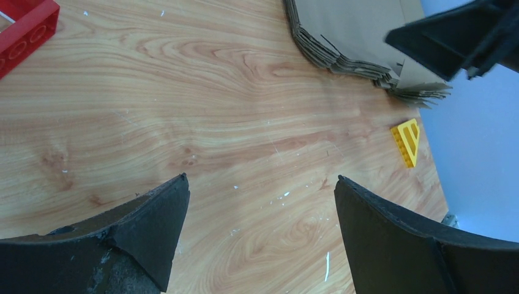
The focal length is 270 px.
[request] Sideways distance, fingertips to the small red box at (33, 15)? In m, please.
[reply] 0.127 m to the left
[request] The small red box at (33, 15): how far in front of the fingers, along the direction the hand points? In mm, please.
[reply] ~69 mm
